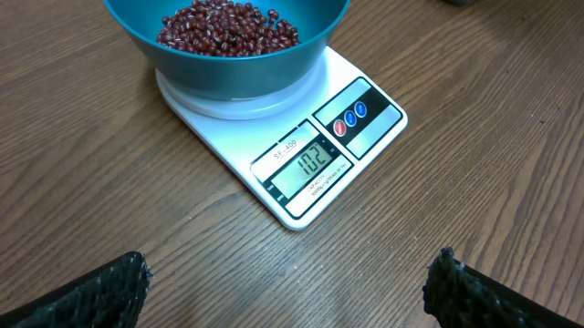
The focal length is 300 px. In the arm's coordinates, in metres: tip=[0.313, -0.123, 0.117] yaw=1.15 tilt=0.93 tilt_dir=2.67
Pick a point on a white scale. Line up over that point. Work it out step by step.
White scale: pixel (297, 138)
Spot straight below the gripper: (278, 294)
Error right in the image ≈ 0.010 m
Error up in the image ≈ 0.116 m
Image right, in the arm's axes = (cos(yaw), sin(yaw)) = (cos(1.15), sin(1.15)) = (0.408, 0.913)
Image up, in the arm's axes = (-sin(yaw), cos(yaw)) = (-0.913, 0.408)
Move = error right × image right + error up × image up = 0.010 × (0.408, 0.913) + 0.116 × (-0.913, 0.408) = (-0.102, 0.056) m
New position = tip + move = (0.313, -0.123) + (-0.102, 0.056) = (0.211, -0.067) m
Distance to move = √((-0.102)² + 0.056²) = 0.116 m
Lined up before the move (within 0.02 m)? 0.116 ≥ 0.02, so no
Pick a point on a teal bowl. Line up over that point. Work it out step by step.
Teal bowl: pixel (232, 77)
Spot straight below the gripper: (278, 294)
Error right in the image ≈ -0.035 m
Error up in the image ≈ 0.118 m
Image right, in the arm's axes = (cos(yaw), sin(yaw)) = (cos(1.15), sin(1.15)) = (0.408, 0.913)
Image up, in the arm's axes = (-sin(yaw), cos(yaw)) = (-0.913, 0.408)
Move = error right × image right + error up × image up = -0.035 × (0.408, 0.913) + 0.118 × (-0.913, 0.408) = (-0.122, 0.016) m
New position = tip + move = (0.313, -0.123) + (-0.122, 0.016) = (0.191, -0.107) m
Distance to move = √((-0.122)² + 0.016²) = 0.123 m
Lined up before the move (within 0.02 m)? 0.123 ≥ 0.02, so no
